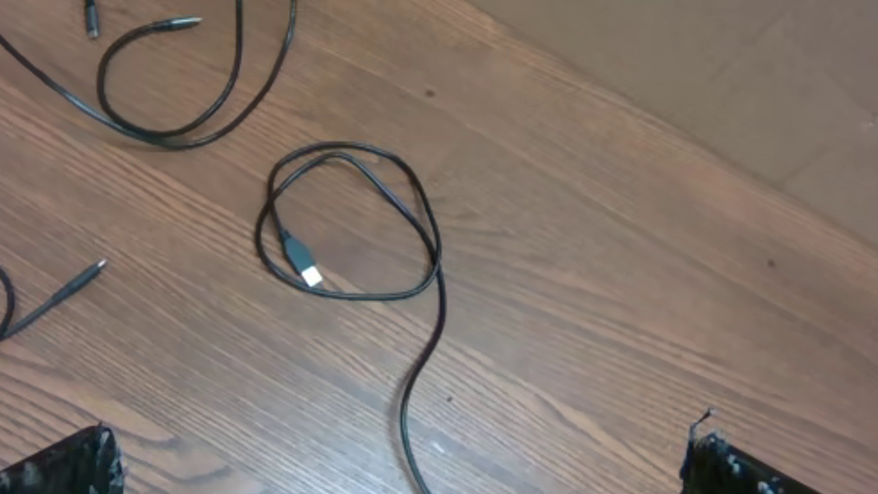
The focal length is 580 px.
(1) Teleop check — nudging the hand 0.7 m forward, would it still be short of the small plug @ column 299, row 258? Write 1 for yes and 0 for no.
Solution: 0
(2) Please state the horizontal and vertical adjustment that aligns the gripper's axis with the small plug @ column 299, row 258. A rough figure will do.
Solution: Left: 0.09 m and down: 0.13 m
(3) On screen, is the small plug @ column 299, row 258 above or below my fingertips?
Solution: Above
